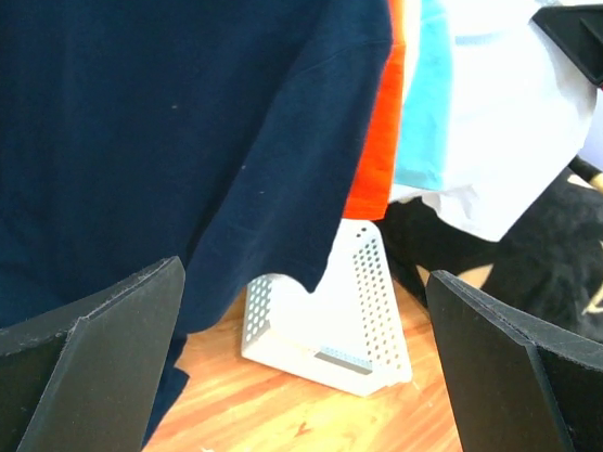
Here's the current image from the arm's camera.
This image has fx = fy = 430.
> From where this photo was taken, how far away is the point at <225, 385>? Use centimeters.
Roughly 49.3 cm.
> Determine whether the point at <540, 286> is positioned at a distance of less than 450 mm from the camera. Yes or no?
no
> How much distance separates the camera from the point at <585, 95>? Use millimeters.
Its depth is about 387 mm.
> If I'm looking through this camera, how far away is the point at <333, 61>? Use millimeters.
Around 220 mm.
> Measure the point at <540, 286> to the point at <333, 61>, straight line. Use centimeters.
My estimate is 51.7 cm.
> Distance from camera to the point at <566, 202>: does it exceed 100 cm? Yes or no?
no
